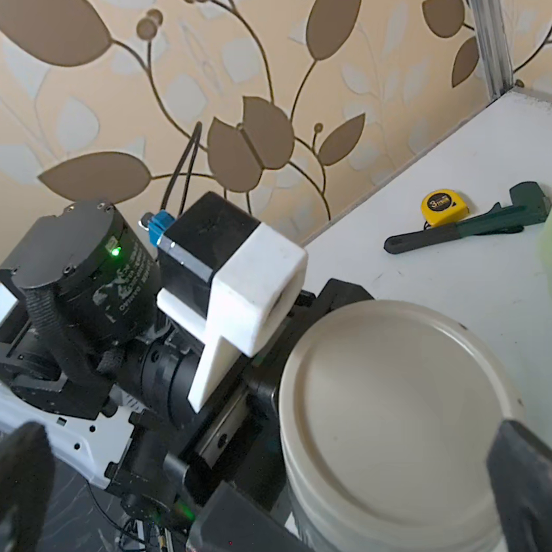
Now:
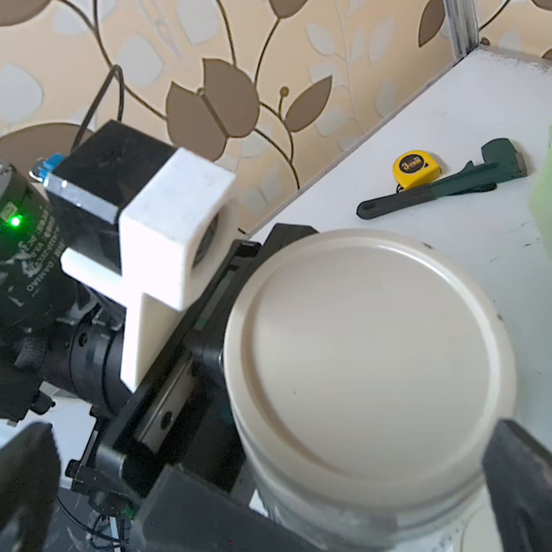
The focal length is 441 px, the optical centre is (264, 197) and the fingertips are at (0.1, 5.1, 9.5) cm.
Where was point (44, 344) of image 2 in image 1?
[122, 355]
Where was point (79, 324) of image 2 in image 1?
[152, 343]
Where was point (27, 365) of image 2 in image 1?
[106, 372]
